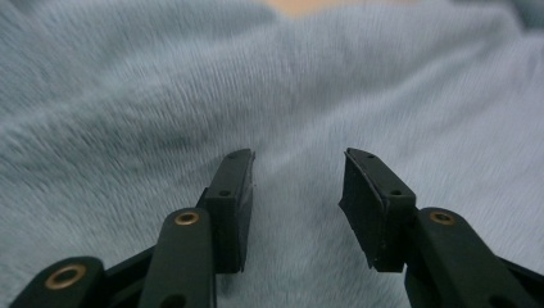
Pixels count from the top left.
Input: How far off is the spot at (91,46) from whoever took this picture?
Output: Its depth is about 13.7 centimetres.
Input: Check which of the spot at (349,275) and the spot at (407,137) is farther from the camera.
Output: The spot at (407,137) is the farther one.
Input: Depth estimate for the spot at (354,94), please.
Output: It's roughly 17.3 centimetres from the lens.
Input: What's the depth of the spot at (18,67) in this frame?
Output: About 12.5 centimetres.
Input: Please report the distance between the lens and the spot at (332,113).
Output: Looks like 16.6 centimetres.
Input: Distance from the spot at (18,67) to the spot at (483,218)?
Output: Roughly 25.1 centimetres.
